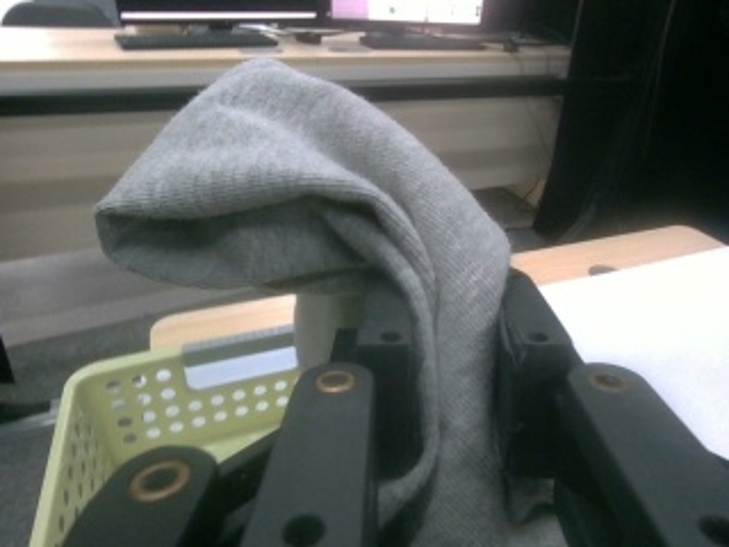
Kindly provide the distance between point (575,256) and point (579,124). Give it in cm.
Roughly 106 cm.
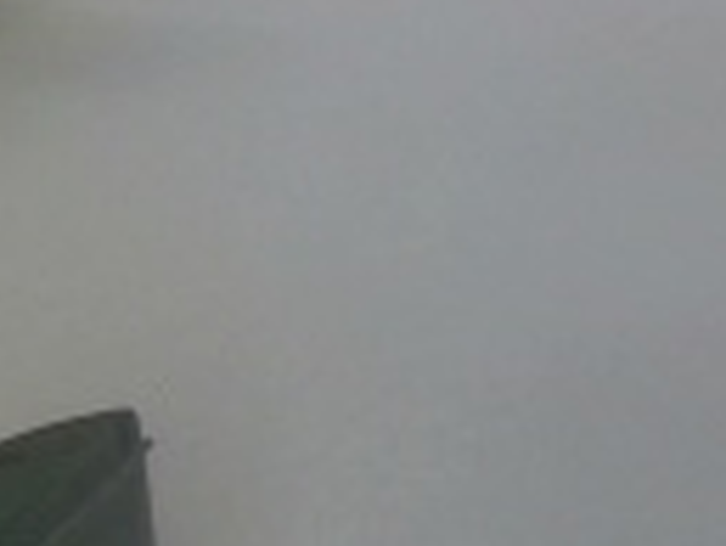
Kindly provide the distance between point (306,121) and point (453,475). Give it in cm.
Roughly 14 cm.
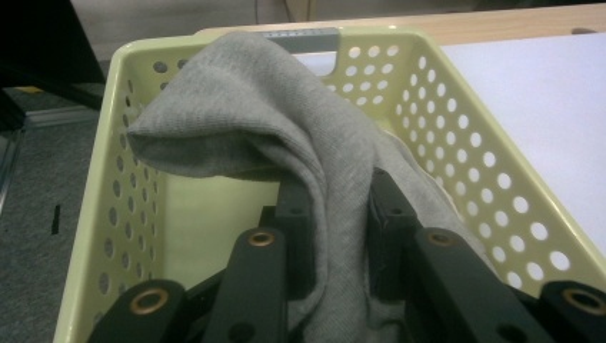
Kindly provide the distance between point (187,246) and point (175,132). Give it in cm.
Roughly 14 cm.
